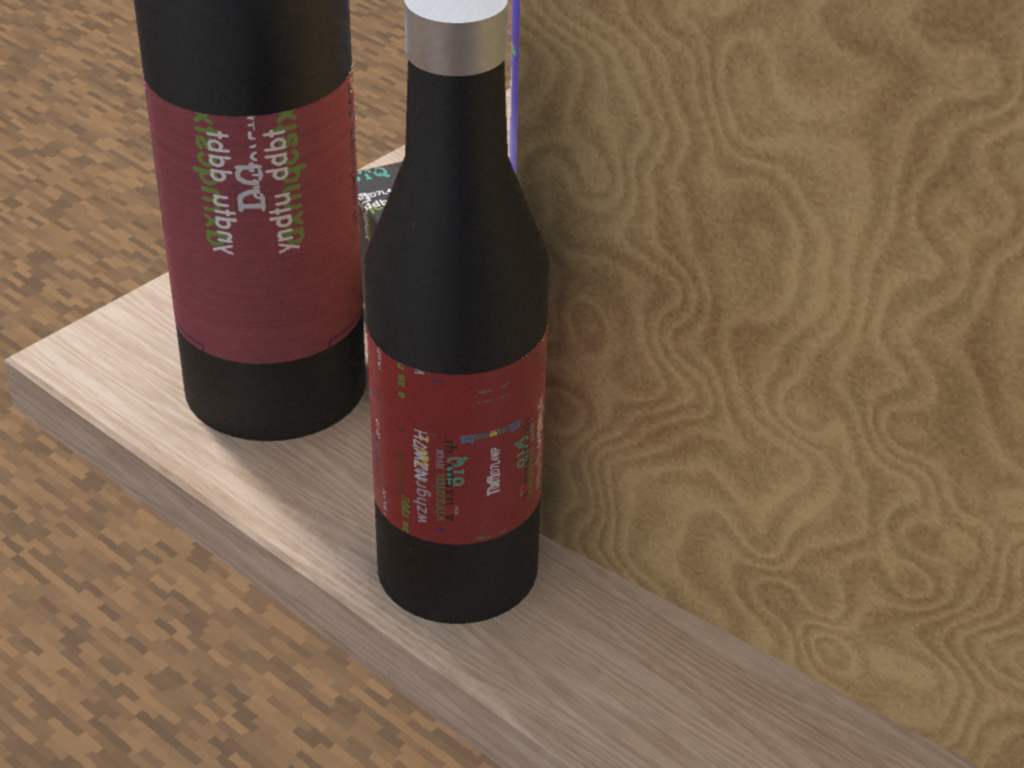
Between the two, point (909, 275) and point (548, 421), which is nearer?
point (909, 275)

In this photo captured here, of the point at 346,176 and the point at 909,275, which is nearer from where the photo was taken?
the point at 909,275

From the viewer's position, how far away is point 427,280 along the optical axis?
1.779 ft

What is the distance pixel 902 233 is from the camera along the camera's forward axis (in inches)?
19.51

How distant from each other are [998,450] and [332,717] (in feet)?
3.603

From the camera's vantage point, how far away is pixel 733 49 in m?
0.499

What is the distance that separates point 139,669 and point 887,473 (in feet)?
3.760

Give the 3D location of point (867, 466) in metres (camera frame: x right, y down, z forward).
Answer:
(0.111, 0.026, 0.549)

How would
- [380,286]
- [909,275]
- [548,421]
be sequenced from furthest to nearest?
[548,421] → [380,286] → [909,275]

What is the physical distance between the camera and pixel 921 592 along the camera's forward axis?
562 mm

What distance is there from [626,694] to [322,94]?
236 millimetres

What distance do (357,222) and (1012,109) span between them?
296 mm

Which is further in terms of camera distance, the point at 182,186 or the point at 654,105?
the point at 182,186

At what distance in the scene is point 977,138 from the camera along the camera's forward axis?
46.5 centimetres

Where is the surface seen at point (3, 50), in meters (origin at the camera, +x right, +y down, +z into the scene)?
(-0.710, -0.466, 2.452)

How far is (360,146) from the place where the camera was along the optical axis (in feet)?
7.451

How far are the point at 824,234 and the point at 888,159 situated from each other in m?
0.035

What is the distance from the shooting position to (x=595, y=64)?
533mm

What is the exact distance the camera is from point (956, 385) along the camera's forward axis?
0.511m

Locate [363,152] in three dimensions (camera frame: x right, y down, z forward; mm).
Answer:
(-191, -298, 2260)

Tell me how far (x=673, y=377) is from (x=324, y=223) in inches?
6.10

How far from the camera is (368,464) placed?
2.290 feet

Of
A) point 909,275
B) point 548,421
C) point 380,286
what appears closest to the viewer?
point 909,275
